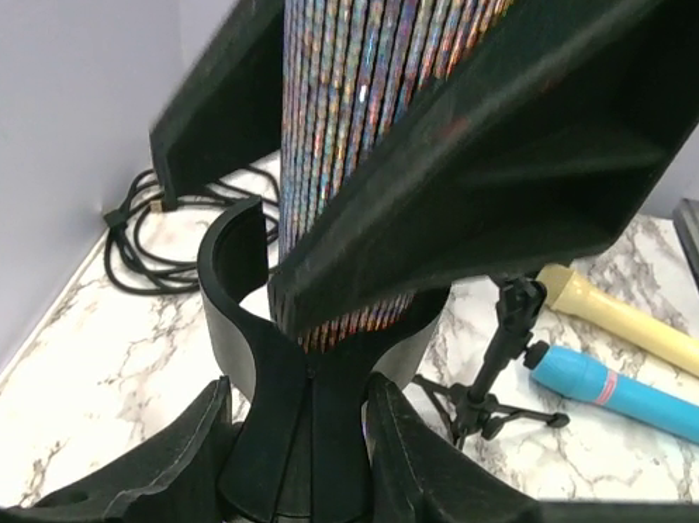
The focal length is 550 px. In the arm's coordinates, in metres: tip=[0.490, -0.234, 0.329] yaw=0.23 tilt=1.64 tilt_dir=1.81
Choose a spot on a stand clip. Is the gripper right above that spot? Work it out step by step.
Stand clip: at (256, 349)
Going straight down, the gripper lands at: (307, 396)
Error right in the picture: about -0.013 m
Error up in the picture: about -0.002 m
Picture right, in the arm's axes = (cos(yaw), sin(yaw)) = (cos(0.23), sin(0.23)) = (0.974, 0.228)
Picture up, in the arm's axes = (-sin(yaw), cos(yaw)) = (-0.228, 0.974)
Move = error right * picture right + error up * picture up = -0.013 * (0.974, 0.228) + (-0.002) * (-0.228, 0.974) = (-0.012, -0.005) m
New position = tip + move = (0.490, -0.234) + (-0.012, -0.005) = (0.478, -0.239) m
Length of the move = sqrt((-0.012)^2 + (-0.005)^2) = 0.013 m
Lined up (within 0.02 m)? 0.013 < 0.02, so yes
